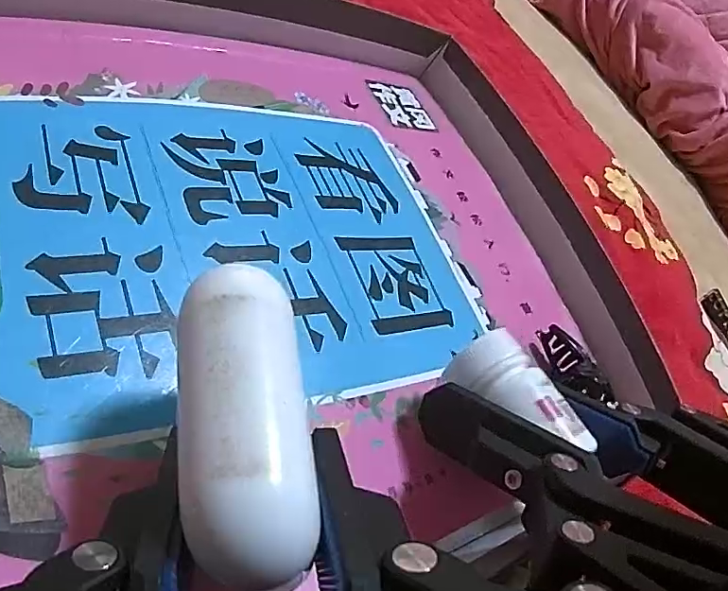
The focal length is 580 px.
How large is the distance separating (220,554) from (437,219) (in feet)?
0.596

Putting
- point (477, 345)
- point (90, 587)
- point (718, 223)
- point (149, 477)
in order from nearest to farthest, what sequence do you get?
point (90, 587) → point (149, 477) → point (477, 345) → point (718, 223)

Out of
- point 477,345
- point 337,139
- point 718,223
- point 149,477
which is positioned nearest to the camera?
point 149,477

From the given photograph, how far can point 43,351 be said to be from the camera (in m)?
0.118

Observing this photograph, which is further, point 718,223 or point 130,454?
point 718,223

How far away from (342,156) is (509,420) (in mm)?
125

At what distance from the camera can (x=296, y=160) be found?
0.206 meters

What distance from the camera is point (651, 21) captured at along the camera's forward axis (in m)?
0.647

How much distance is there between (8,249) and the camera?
125 mm

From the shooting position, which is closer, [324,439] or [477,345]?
[324,439]

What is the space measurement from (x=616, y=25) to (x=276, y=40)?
2.042 feet

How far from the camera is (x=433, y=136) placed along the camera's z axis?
27.3 cm

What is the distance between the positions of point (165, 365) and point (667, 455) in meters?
0.145

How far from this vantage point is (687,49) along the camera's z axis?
0.638 metres

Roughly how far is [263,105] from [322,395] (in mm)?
120

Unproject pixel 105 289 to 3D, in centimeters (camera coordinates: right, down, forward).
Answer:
(-6.5, -0.1, 13.6)

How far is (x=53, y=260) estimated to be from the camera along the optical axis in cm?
13.2

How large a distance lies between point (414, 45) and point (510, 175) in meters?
0.086

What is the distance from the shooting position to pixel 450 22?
412mm

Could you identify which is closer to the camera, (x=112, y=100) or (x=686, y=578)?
(x=686, y=578)

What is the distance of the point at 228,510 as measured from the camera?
0.074 m

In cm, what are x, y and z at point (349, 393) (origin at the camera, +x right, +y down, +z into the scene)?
(-0.4, 2.8, 16.2)

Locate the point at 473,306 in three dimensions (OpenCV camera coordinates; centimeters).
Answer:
(4.1, 0.4, 21.7)
